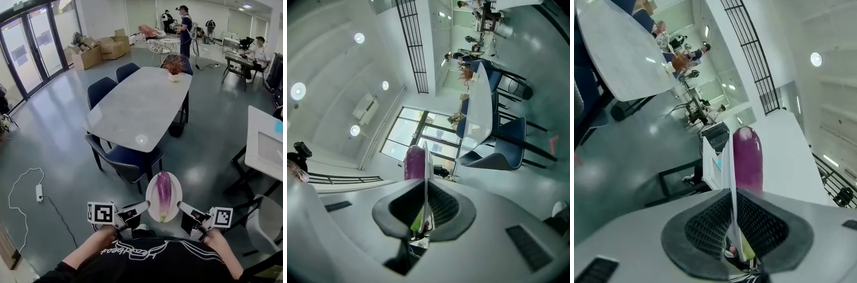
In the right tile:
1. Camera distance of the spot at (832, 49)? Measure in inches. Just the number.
101.7
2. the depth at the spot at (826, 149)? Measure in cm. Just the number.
582.7
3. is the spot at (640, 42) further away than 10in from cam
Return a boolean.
true
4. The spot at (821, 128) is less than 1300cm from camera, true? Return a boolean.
true
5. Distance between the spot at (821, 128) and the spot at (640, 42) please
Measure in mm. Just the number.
8491
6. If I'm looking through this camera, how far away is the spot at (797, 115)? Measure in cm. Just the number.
600.5
